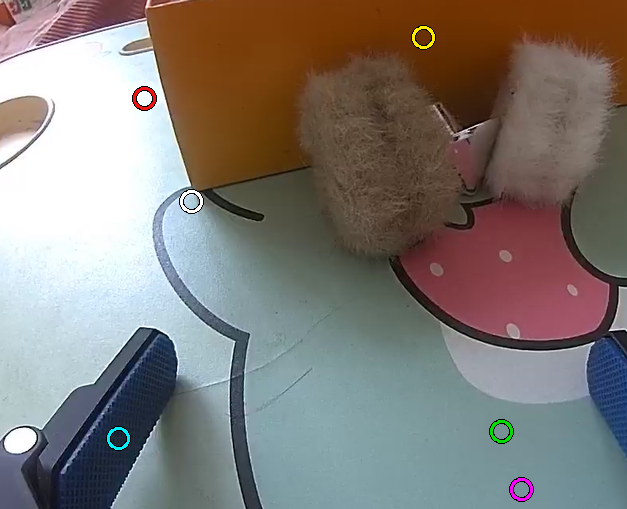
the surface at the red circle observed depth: 219 mm
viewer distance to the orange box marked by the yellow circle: 141 mm
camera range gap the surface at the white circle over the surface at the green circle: 63 mm
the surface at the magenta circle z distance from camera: 93 mm
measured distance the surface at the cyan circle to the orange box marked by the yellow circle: 139 mm
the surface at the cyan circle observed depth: 88 mm
